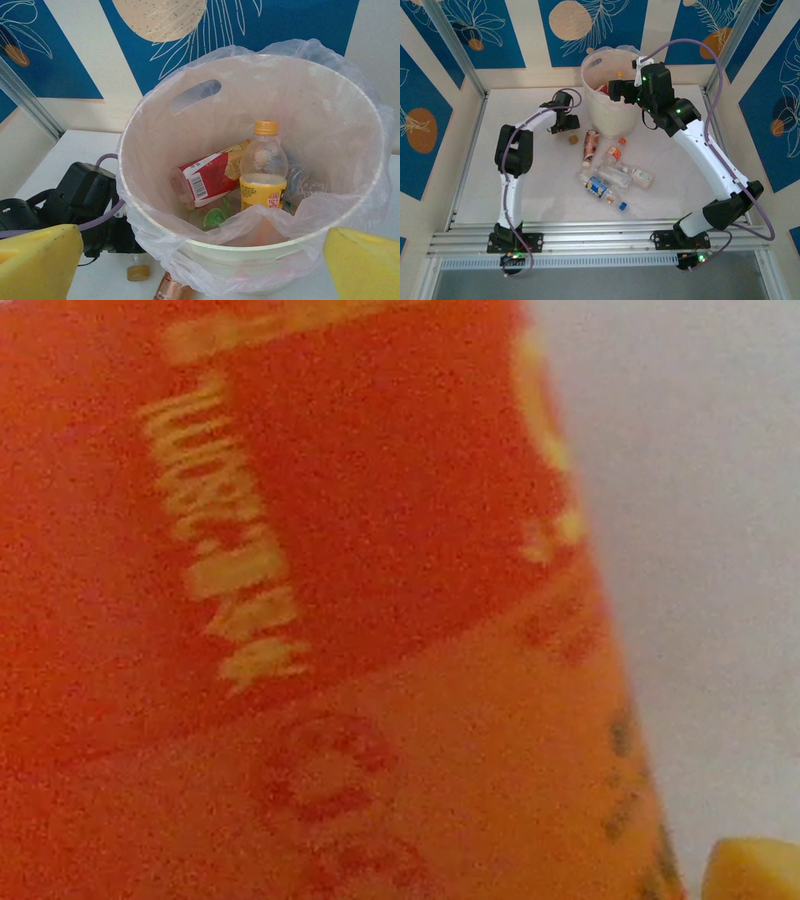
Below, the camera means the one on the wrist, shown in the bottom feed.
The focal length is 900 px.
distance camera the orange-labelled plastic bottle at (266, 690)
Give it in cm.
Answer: about 6 centimetres
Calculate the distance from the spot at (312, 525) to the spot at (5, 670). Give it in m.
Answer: about 0.02 metres
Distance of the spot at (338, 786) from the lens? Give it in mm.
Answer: about 64 millimetres
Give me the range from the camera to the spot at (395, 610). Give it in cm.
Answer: about 6 centimetres
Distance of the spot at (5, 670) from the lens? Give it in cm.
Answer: about 6 centimetres
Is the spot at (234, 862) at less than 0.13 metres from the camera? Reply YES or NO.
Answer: YES
